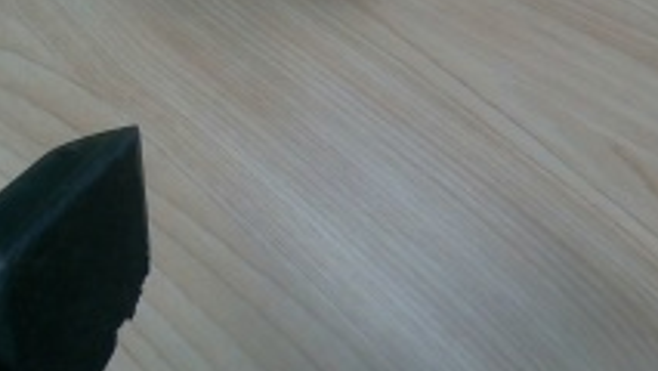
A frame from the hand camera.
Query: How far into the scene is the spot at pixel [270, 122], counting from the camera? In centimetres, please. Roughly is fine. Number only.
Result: 21
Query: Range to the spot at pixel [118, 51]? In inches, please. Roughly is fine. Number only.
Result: 9
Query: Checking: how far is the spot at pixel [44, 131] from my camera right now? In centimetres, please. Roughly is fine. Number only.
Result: 21
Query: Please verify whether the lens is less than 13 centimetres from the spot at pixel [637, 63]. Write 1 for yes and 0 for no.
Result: 0
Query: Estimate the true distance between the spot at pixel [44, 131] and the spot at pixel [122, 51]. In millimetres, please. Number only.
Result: 39
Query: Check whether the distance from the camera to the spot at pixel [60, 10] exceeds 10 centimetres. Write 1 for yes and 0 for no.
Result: 1
